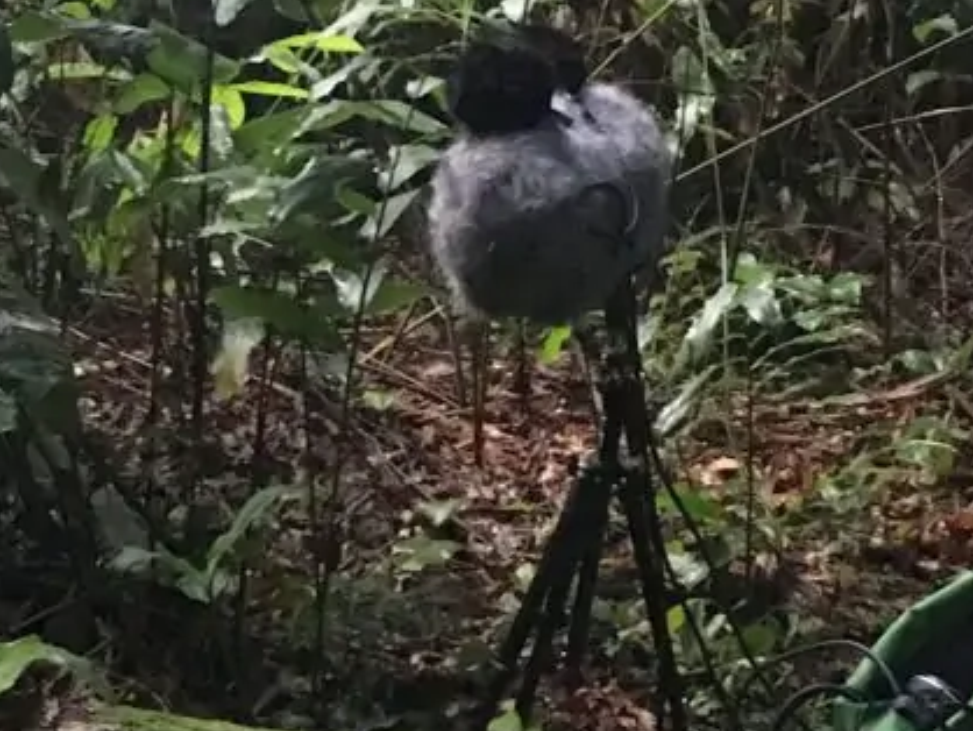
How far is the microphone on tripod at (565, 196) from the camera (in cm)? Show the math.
Endpoints: (545, 29), (545, 327)
True size: about 29.9 cm
Apparent size = 327 - 29 = 298 px
Focal length: about 1980 px
Distance from the camera = focal length * true size / apparent size = 1980 * 29.9 / 298 = 198.7 cm
